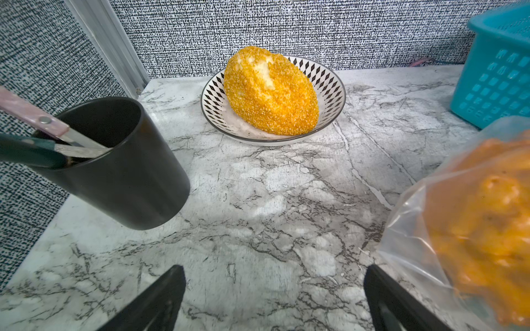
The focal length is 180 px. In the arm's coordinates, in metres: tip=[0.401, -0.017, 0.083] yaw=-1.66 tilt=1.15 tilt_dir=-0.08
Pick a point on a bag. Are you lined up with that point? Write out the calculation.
Bag: pixel (475, 263)
Spot straight below the gripper: (273, 293)
Gap right in the image ≈ 0.119 m
Gap up in the image ≈ 0.006 m
Image right, in the arm's axes = (cos(yaw), sin(yaw)) = (cos(-1.66), sin(-1.66)) = (-0.089, -0.996)
Image up, in the arm's axes = (-sin(yaw), cos(yaw)) = (0.996, -0.089)
Move = gap right × image right + gap up × image up = 0.119 × (-0.089, -0.996) + 0.006 × (0.996, -0.089) = (-0.005, -0.119) m
New position = tip + move = (0.401, -0.017) + (-0.005, -0.119) = (0.396, -0.136) m
Distance to move = √((-0.005)² + (-0.119)²) = 0.119 m
Lined up (within 0.02 m)? 0.119 ≥ 0.02, so no
